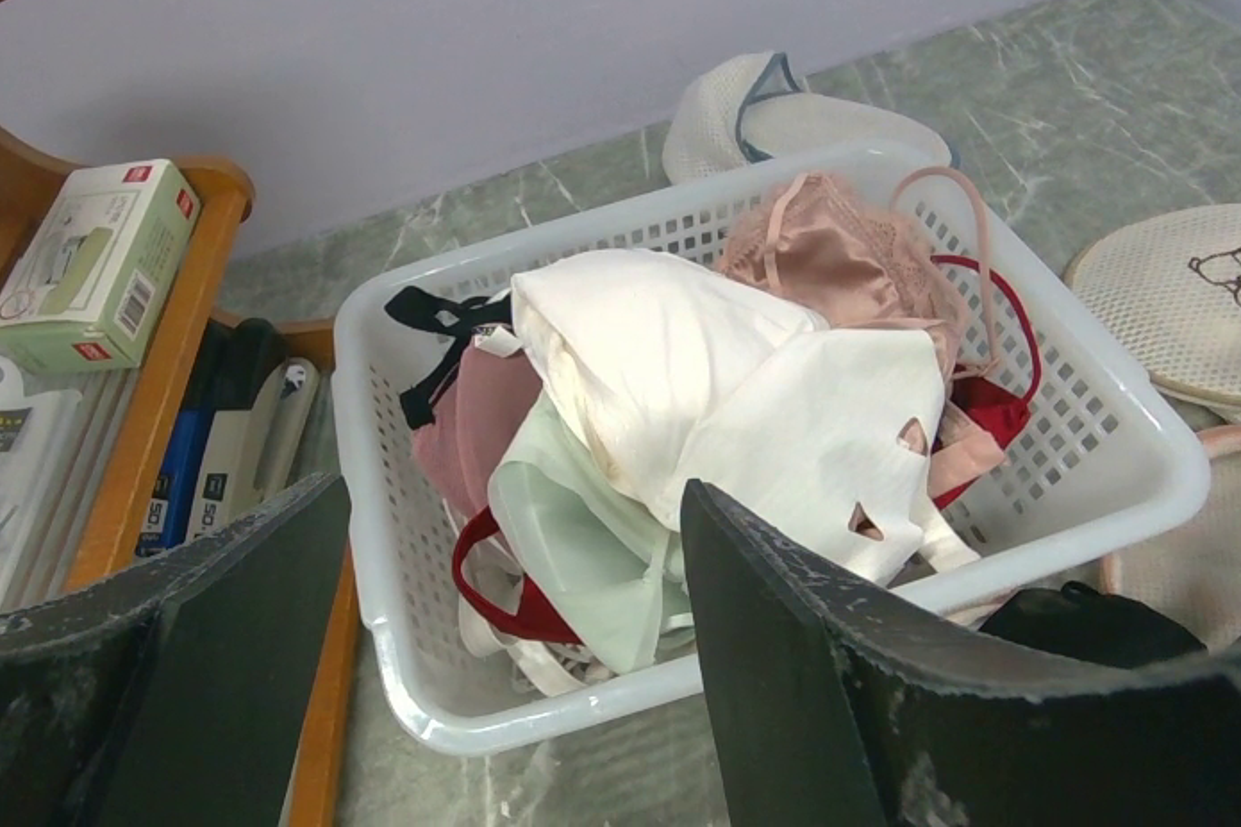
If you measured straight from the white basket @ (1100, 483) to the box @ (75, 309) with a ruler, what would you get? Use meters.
Somewhere around 0.458 m.

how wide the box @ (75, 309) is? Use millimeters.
The box @ (75, 309): about 68 mm.

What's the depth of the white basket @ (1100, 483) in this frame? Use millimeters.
Depth: 341 mm.

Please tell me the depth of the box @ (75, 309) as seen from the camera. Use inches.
Around 13.0 in.

